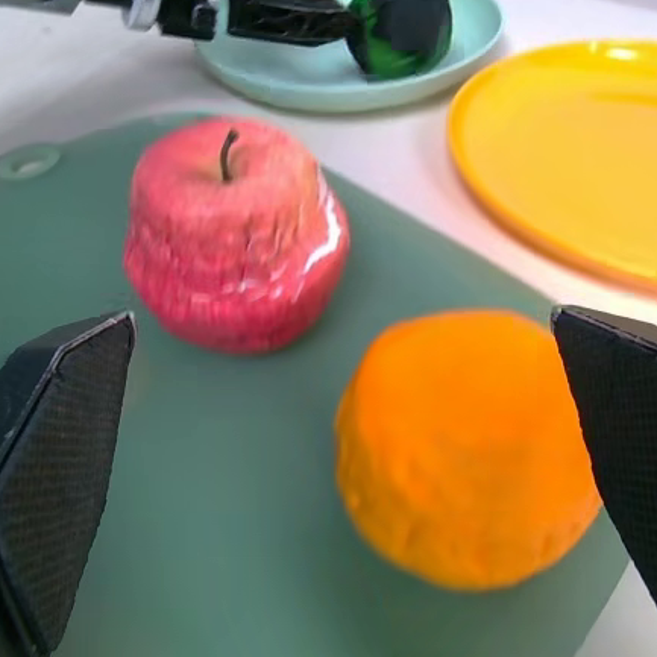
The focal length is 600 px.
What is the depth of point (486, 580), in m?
0.135
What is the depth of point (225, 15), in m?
0.313
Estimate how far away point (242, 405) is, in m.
0.203
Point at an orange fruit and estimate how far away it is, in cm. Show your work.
Pixel: (468, 445)
Endpoints: (421, 318), (495, 587)
Size in pixels = √((495 - 421)² + (587 - 318)²) = 279 px
Physical size ≈ 6.4 cm
Depth = focal length · physical size / size in pixels = 600 · 6.4 / 279 = 13.8 cm
